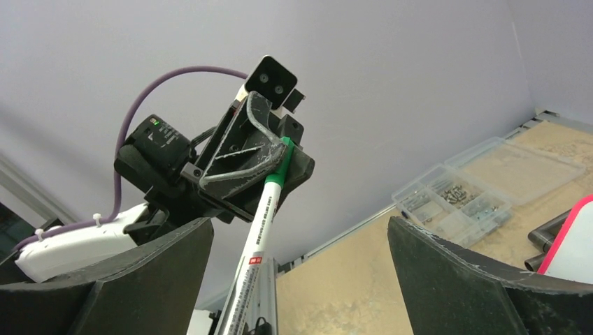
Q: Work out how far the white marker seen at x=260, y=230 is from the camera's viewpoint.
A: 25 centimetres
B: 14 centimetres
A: B
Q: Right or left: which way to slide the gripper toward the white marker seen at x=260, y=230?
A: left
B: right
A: A
